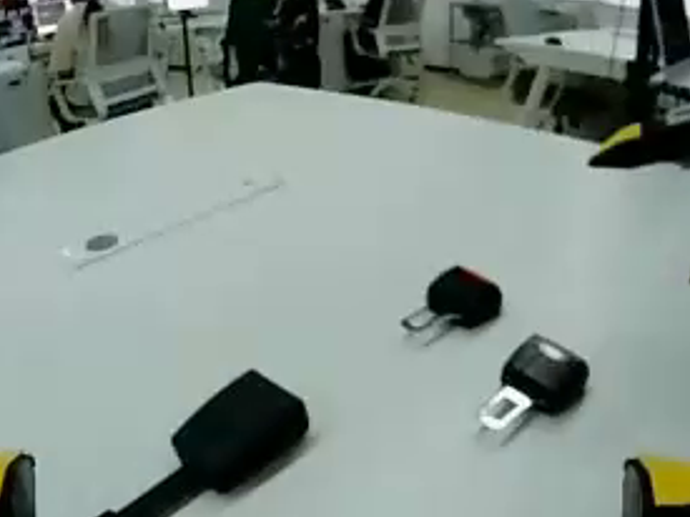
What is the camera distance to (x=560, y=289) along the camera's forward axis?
0.419 metres

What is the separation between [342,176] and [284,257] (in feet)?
0.600

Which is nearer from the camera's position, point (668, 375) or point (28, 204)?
point (668, 375)

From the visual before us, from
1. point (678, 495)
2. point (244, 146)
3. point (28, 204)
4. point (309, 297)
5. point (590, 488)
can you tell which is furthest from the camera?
point (244, 146)

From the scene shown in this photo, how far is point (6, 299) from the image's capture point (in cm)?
44.1

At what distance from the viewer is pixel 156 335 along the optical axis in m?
0.399

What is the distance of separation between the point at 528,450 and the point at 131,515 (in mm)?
230

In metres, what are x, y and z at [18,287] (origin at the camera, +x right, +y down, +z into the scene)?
(-0.324, 0.036, 0.459)

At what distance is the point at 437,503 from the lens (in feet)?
0.875

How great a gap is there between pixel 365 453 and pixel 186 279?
24.5 cm

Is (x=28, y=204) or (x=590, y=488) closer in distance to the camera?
(x=590, y=488)

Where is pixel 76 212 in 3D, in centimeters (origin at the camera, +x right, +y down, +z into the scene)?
(-33.5, -5.2, 60.2)

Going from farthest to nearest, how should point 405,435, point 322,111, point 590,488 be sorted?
1. point 322,111
2. point 405,435
3. point 590,488

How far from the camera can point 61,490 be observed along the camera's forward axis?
27.1 centimetres

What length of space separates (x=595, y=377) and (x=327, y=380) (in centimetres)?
18.5

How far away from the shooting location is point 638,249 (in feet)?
1.507

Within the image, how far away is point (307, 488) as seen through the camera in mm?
280

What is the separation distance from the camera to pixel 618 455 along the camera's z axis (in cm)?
27.5

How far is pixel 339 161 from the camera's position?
68.0cm

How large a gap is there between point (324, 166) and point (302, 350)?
1.123 ft

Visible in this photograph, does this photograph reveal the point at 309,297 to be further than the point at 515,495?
Yes

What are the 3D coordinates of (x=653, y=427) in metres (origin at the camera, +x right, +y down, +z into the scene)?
(0.197, 0.113, 0.288)

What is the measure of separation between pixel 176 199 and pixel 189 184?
0.145ft
